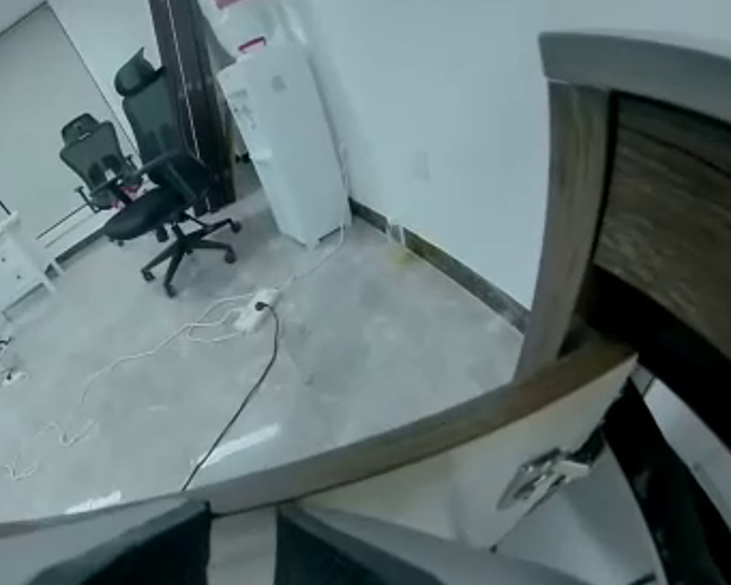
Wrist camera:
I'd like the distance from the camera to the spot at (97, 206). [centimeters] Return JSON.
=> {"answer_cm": 230.3}
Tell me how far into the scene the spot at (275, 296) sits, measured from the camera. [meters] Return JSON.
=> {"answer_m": 1.283}
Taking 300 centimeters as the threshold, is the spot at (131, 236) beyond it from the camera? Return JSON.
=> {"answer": false}
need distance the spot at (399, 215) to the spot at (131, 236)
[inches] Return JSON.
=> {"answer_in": 46.8}
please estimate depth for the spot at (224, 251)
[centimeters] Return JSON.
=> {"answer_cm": 167.5}
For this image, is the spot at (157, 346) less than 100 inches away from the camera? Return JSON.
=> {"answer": true}
